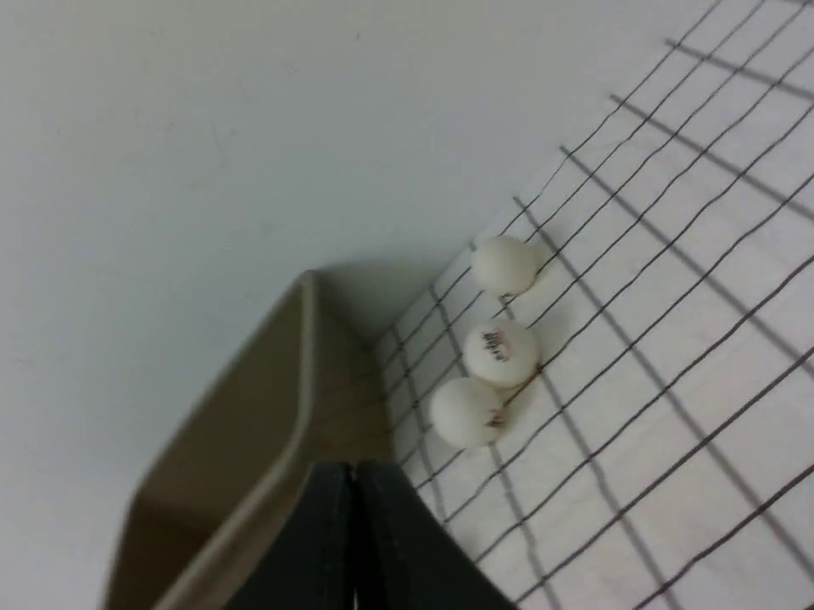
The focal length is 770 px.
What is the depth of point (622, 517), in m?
0.32
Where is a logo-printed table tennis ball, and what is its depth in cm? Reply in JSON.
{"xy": [465, 403], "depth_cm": 42.2}
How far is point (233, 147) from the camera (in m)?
0.56
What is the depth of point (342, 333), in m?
0.60
